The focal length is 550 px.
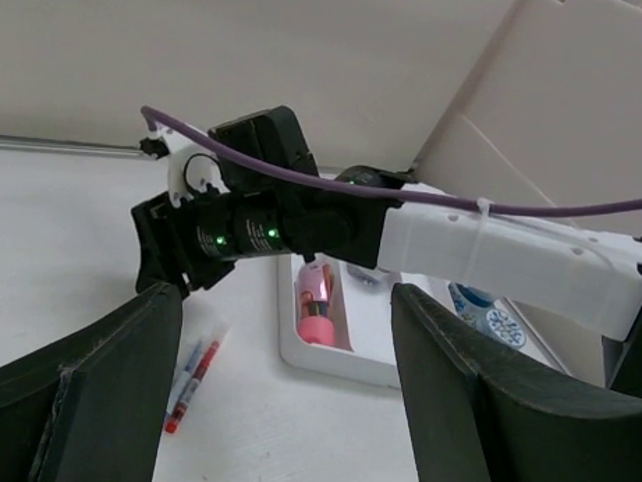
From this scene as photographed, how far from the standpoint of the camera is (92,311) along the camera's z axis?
0.532 metres

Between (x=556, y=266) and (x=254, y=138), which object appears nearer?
(x=556, y=266)

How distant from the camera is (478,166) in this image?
100.6 centimetres

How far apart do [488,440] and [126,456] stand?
69 millimetres

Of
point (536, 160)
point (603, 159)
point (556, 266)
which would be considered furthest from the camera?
point (536, 160)

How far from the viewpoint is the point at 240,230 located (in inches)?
17.77

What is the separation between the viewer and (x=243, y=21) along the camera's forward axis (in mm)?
702

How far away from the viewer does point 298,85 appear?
0.821 meters

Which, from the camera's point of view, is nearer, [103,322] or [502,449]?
[502,449]

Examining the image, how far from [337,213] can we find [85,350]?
12.06 inches

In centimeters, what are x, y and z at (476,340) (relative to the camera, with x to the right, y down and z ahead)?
(2.9, 1.8, 10.1)

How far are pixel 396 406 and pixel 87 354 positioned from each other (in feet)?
1.872

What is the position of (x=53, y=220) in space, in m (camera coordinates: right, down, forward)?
(-0.296, -0.022, 0.593)

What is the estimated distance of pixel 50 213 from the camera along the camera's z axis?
59.8 cm

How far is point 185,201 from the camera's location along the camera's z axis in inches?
18.95

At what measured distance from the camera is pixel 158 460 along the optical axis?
45.6 centimetres

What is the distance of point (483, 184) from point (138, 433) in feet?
3.148

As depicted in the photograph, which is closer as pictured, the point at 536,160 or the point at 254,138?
the point at 254,138

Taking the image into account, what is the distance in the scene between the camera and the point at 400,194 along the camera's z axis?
0.387 m

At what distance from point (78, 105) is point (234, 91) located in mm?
212

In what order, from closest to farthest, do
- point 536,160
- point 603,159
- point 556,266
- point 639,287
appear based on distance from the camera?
point 639,287 < point 556,266 < point 603,159 < point 536,160

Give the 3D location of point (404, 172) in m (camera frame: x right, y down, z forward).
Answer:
(0.168, -0.140, 1.106)

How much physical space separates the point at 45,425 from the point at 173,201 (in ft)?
1.370
